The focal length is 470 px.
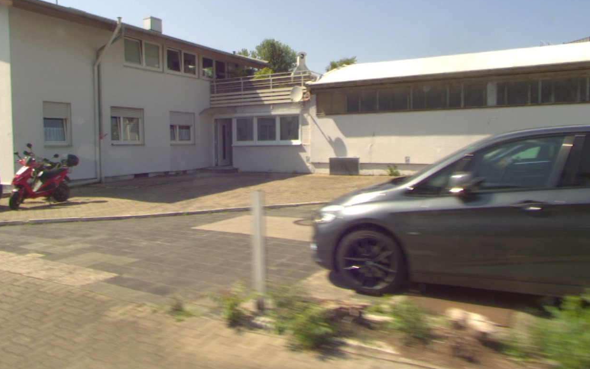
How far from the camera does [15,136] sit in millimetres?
12876

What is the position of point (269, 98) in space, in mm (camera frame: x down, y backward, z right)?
(-3581, -20054, -1132)

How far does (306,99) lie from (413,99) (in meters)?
4.22

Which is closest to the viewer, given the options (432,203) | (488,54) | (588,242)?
(588,242)

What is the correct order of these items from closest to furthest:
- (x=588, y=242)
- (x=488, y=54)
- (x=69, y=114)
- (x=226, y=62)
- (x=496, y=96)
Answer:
(x=588, y=242) < (x=69, y=114) < (x=496, y=96) < (x=488, y=54) < (x=226, y=62)

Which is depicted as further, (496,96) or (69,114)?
(496,96)

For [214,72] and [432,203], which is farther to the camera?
[214,72]

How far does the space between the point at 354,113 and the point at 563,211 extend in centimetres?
1482

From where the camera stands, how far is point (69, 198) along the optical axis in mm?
12055

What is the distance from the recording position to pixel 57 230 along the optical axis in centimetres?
785

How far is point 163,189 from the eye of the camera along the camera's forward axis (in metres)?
13.9

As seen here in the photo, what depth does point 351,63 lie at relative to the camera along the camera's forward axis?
75.3 ft

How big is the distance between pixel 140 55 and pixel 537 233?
1638cm

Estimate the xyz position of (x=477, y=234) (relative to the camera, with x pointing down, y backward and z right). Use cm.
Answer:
(41, -423, 155)

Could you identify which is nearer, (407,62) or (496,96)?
(496,96)

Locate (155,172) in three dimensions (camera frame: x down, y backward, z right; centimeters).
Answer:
(-45, -1828, -559)

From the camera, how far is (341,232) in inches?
188

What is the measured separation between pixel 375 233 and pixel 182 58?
60.4ft

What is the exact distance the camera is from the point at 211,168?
2081cm

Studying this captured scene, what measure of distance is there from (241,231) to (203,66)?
1461 centimetres

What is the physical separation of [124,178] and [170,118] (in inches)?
137

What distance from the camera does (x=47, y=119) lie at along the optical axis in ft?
55.4

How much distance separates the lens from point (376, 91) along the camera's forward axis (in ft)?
59.7
